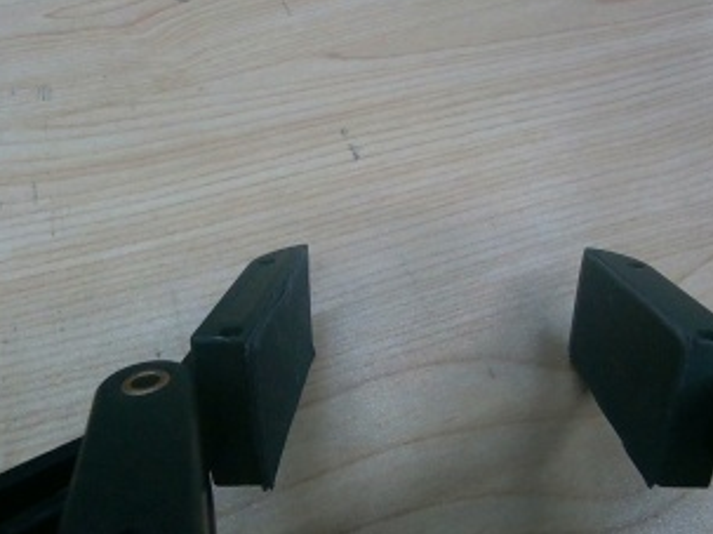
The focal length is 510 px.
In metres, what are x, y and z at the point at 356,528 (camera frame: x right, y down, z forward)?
(0.000, 0.048, 0.094)

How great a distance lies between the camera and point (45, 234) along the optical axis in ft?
0.43

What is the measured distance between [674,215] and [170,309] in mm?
124

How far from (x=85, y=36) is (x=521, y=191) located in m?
0.14

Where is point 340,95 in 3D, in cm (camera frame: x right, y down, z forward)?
(-0.4, -5.0, 14.9)

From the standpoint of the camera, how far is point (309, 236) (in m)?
0.13

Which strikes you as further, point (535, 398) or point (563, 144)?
point (563, 144)

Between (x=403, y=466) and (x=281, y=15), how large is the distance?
14.3 centimetres

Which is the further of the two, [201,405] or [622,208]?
[622,208]

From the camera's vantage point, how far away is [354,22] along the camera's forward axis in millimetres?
164

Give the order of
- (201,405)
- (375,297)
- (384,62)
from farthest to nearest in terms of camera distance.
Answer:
1. (384,62)
2. (375,297)
3. (201,405)

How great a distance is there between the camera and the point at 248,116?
0.481ft

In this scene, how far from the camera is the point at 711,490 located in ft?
0.26

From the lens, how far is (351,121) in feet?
0.47

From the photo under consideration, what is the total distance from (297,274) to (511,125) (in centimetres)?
8.4

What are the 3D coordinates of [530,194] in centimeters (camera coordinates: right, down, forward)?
(4.5, -1.9, 12.8)

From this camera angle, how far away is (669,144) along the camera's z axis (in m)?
0.13

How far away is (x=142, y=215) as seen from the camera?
132 mm

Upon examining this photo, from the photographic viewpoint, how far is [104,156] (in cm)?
14.3

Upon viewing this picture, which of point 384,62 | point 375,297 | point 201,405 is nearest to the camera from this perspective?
point 201,405

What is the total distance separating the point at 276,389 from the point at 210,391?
0.01 m

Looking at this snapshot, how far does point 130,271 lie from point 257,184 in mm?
37
